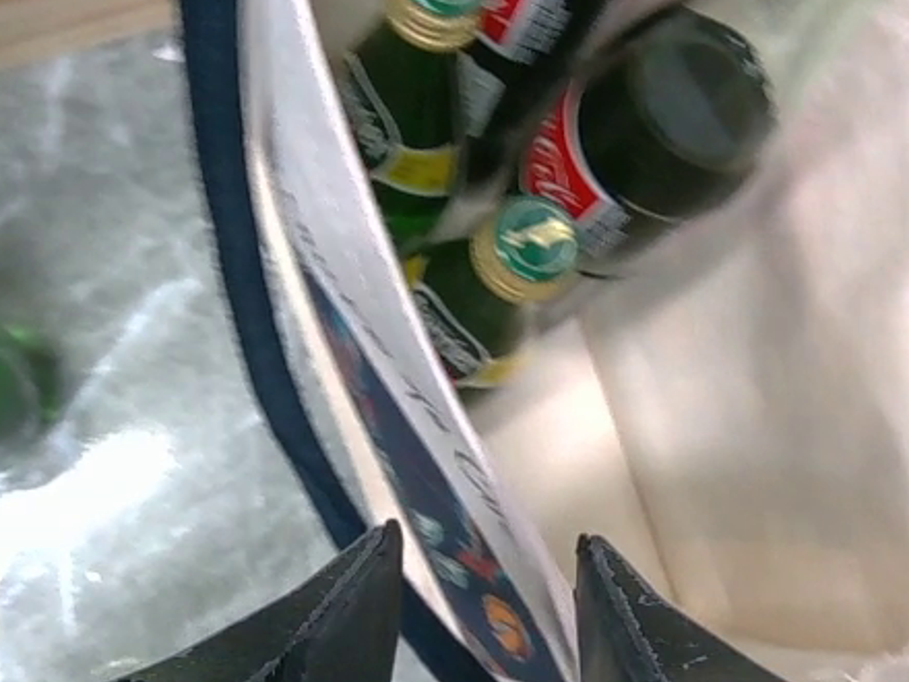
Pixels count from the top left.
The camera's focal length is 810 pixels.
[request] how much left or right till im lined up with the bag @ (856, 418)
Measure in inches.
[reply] right: 4.6
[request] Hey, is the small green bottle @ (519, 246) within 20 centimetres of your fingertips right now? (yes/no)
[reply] yes
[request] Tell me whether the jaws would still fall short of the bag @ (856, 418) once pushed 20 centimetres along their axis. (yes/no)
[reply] no
